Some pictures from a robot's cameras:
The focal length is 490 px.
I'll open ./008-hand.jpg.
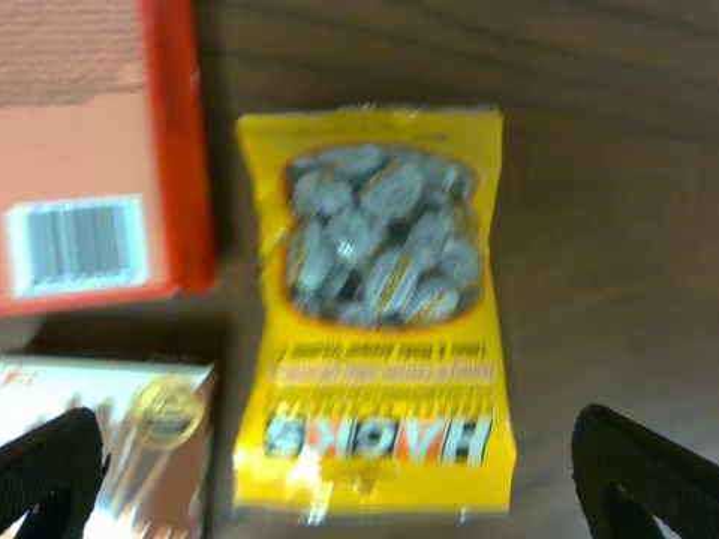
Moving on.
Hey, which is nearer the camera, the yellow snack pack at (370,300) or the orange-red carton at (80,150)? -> orange-red carton
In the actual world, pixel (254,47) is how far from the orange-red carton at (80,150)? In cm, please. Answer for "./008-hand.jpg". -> 8.9
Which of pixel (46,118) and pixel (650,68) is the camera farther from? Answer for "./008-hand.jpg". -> pixel (650,68)
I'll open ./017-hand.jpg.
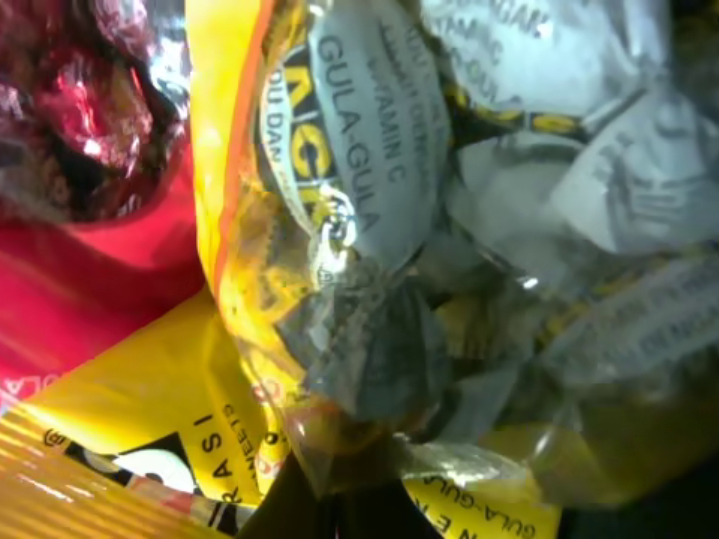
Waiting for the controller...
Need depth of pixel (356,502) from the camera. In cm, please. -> 6.3
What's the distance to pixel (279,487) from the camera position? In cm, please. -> 6.6
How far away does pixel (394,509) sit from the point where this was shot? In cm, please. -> 6.3
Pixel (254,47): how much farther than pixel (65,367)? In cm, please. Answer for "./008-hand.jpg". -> 3.7
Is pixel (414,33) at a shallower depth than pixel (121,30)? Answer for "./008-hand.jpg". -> no
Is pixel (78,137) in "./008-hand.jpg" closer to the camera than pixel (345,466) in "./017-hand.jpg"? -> no
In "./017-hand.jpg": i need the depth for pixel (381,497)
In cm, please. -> 6.4
